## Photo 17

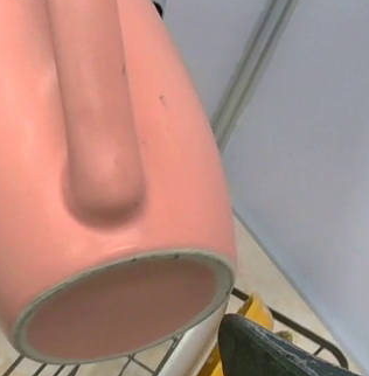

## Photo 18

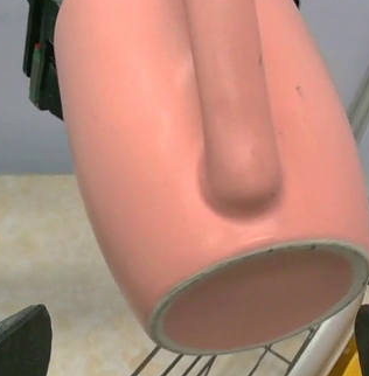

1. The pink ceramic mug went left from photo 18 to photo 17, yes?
yes
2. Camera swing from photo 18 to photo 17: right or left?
right
